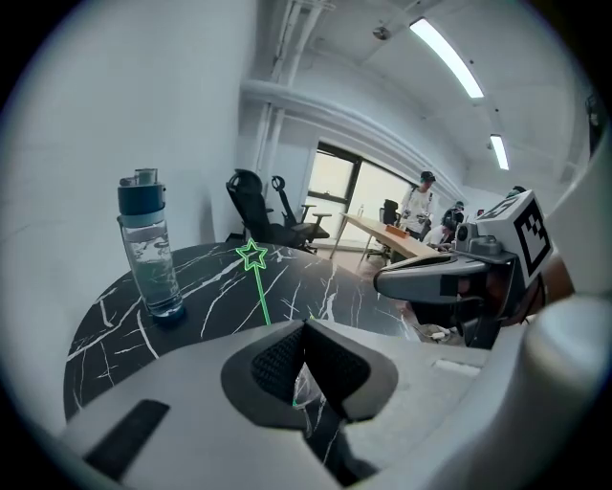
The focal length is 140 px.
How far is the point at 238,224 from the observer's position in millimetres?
2157

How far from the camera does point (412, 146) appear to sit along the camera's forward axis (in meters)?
1.69

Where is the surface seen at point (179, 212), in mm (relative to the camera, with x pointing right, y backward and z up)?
(-738, -691, 208)

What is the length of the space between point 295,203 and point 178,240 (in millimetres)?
1754

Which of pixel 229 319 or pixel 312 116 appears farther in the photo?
pixel 312 116

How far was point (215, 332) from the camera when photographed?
0.22 metres

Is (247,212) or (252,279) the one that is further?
(247,212)

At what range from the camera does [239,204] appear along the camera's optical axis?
114.4 centimetres

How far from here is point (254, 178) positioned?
91.5 cm

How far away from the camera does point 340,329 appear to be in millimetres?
88

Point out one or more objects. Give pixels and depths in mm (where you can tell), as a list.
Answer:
- cup (308, 382): 175 mm
- star (251, 255)

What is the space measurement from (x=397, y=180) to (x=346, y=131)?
1787 mm

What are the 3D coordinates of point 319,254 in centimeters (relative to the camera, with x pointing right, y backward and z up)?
(26.2, -239.6, -10.2)

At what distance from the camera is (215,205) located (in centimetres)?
130.7

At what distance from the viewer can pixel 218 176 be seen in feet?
4.06

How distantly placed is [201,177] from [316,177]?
6.273 ft

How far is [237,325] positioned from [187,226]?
3.021ft

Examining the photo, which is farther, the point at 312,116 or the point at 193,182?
the point at 312,116
